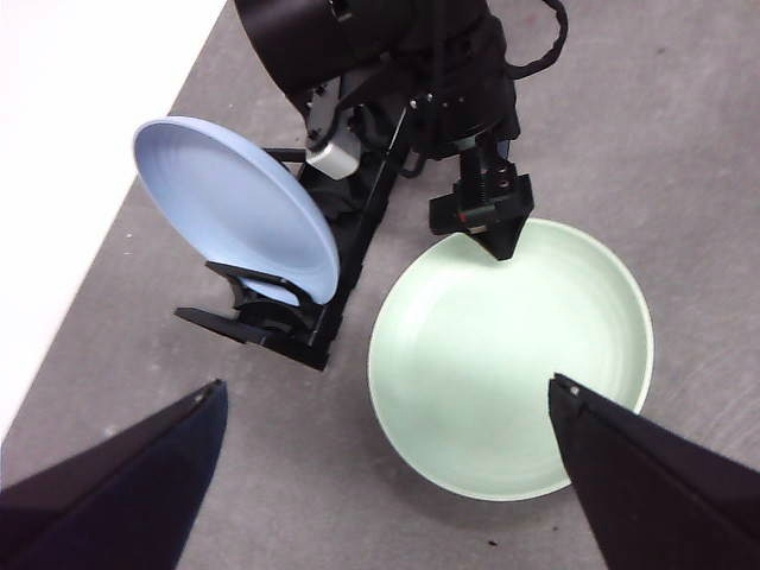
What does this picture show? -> A black robot arm holds the edge of a pale green plate over a grey surface, next to a black rack with a light blue plate standing in it.
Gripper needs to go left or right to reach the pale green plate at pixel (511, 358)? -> Right
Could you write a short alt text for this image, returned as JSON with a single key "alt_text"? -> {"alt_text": "A black robot arm gripping the rim of a pale green plate beside a black rack holding a light blue plate"}
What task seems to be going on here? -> Moving plates to or from a rack
